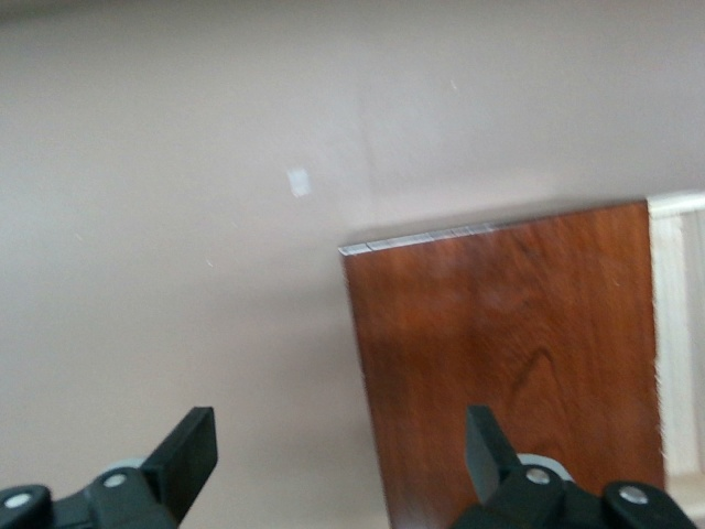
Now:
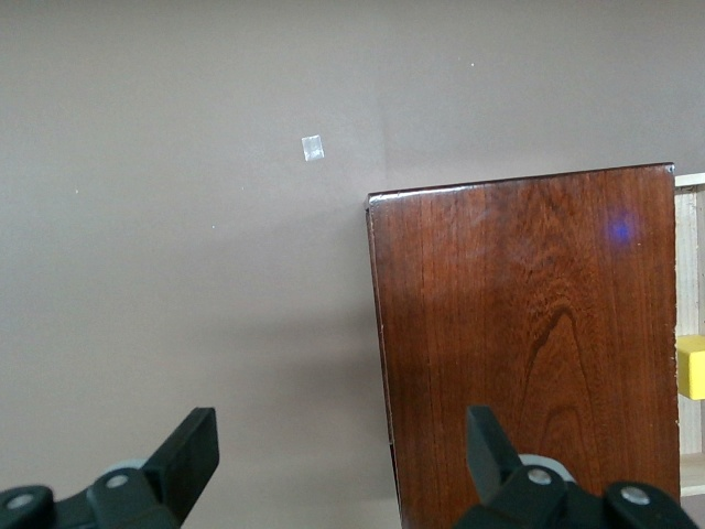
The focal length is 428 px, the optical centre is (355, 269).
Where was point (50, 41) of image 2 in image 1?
[41, 96]
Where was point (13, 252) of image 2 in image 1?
[27, 297]
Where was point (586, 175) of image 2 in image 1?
[558, 219]
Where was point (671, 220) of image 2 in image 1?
[648, 258]
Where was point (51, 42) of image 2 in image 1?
[43, 97]
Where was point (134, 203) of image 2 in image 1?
[133, 245]
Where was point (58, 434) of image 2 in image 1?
[83, 462]
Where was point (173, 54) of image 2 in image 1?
[157, 99]
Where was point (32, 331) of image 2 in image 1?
[51, 369]
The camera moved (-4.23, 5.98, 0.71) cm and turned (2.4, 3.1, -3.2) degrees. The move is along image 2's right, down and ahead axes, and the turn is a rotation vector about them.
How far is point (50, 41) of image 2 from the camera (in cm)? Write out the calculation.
Match in image 1: (41, 96)
Lens distortion: small
Corrected for the turn = (41, 96) rotated by (-2.4, -3.1, 3.2) degrees = (20, 92)
Shift in y = 92 - 41 = 51 px
Pixels from centre = 92 - 269 = -177 px
Depth = (focal length * move down - pixels from centre * move ahead) / shift = (428 * 5.98 - (-177) * 0.71) / 51 = (2559.44 - (-125.67)) / 51 = 2685.11 / 51 = 52.6 cm
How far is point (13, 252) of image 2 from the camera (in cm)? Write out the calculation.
Match in image 1: (27, 297)
Lens distortion: small
Corrected for the turn = (27, 297) rotated by (-2.4, -3.1, 3.2) degrees = (-14, 297)
Shift in y = 297 - 252 = 45 px
Pixels from centre = 297 - 269 = 28 px
Depth = (focal length * move down - pixels from centre * move ahead) / shift = (428 * 5.98 - 28 * 0.71) / 45 = (2559.44 - 19.88) / 45 = 2539.56 / 45 = 56.4 cm
